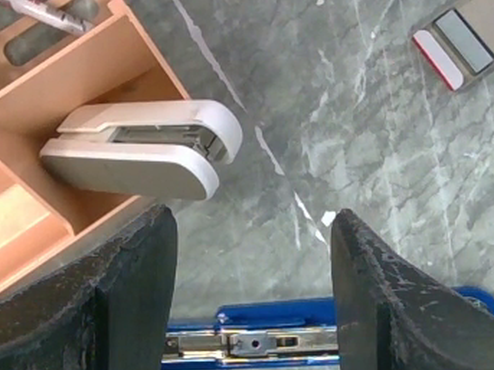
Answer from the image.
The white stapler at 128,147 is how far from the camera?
roughly 10.9 inches
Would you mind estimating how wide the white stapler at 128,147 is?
roughly 1.7 inches
